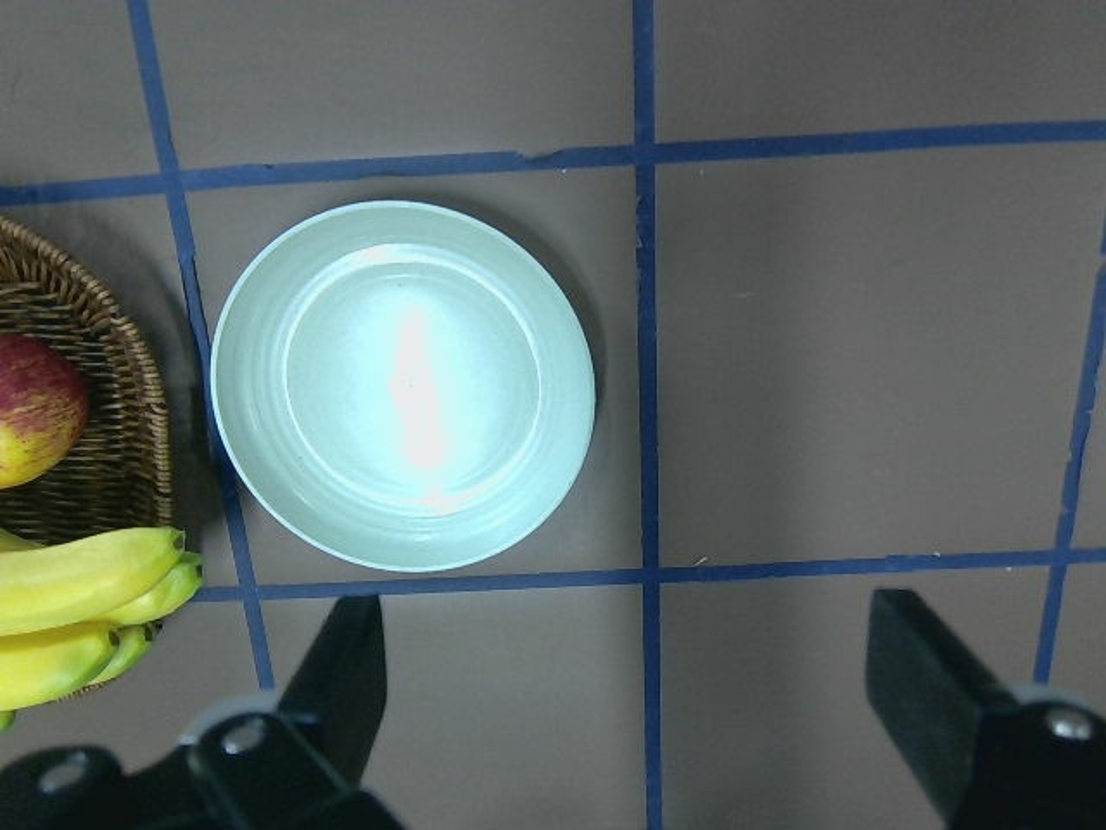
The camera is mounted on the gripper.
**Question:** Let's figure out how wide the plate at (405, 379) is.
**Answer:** ~19 cm

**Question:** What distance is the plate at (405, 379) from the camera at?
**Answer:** ~43 cm

